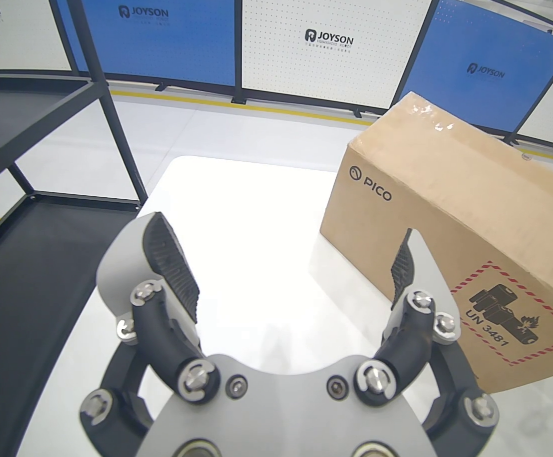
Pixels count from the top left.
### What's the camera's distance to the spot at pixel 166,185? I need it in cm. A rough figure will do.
Roughly 45cm.

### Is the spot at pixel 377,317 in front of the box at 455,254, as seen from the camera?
no

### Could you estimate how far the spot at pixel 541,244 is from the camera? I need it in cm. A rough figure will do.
19cm.

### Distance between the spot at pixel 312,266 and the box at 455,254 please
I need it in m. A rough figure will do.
Roughly 0.19m.

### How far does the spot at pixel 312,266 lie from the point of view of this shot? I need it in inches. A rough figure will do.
Depth: 14in.

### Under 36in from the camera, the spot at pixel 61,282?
yes

